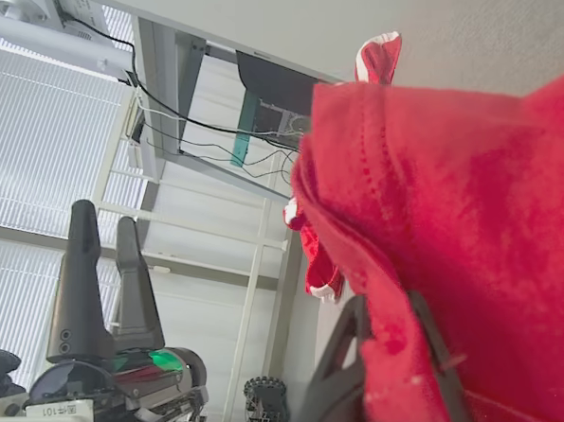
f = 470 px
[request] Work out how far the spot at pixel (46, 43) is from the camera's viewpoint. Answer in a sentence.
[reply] The spot at pixel (46, 43) has a depth from the camera of 1.29 m.
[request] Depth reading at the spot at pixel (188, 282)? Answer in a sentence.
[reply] The spot at pixel (188, 282) sits 2.35 m from the camera.
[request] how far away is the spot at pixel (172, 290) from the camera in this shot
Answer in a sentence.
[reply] The camera is separated from the spot at pixel (172, 290) by 2.33 m.
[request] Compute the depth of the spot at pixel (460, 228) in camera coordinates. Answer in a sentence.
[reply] The distance between the camera and the spot at pixel (460, 228) comes out to 0.10 m.
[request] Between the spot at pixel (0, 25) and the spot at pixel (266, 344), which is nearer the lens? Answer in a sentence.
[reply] Between the spot at pixel (266, 344) and the spot at pixel (0, 25), the one that comes first in depth is the spot at pixel (0, 25).
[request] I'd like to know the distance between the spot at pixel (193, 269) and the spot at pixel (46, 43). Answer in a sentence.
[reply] The direct distance between the spot at pixel (193, 269) and the spot at pixel (46, 43) works out to 1.27 m.
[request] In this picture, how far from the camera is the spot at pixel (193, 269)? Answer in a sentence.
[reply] The range from the camera to the spot at pixel (193, 269) is 2.36 m.
